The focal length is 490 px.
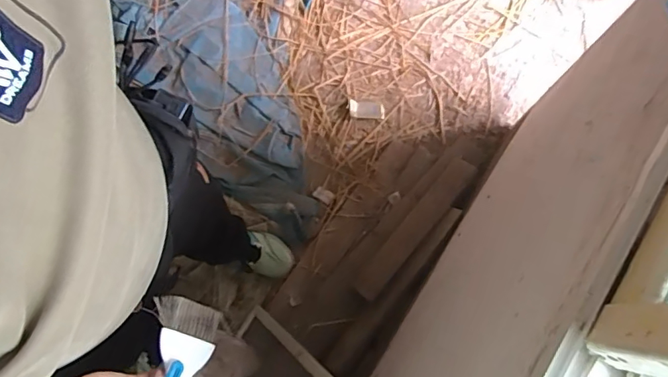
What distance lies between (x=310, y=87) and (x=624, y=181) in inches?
45.71

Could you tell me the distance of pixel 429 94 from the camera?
59.90 inches

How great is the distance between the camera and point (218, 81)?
1523 mm

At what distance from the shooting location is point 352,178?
1457 mm

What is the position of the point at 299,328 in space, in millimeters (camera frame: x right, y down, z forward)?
(-92, 369, 1289)

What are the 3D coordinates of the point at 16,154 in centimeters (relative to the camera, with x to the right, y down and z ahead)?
(-17.6, -1.9, 27.0)

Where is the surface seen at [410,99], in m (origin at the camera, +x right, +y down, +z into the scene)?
(0.239, -0.276, 1.523)

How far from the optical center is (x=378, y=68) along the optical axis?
1.54 m

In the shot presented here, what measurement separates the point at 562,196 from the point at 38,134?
983mm

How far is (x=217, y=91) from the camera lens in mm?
1516

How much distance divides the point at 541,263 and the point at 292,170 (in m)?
0.74

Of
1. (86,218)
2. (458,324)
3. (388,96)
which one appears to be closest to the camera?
(86,218)

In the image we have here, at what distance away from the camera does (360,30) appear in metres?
1.57

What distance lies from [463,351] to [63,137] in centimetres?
93.2

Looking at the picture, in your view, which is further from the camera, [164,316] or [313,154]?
[313,154]

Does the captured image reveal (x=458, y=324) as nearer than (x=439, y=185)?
Yes

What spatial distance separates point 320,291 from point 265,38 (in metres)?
0.81

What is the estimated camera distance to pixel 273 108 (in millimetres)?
1495

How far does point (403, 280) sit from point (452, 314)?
23.2cm

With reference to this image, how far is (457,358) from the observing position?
1.02 metres

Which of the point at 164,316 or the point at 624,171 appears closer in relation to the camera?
the point at 624,171

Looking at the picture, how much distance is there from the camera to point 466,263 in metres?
1.11

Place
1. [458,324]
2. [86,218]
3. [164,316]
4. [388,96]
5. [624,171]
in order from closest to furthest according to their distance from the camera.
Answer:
[86,218], [624,171], [164,316], [458,324], [388,96]
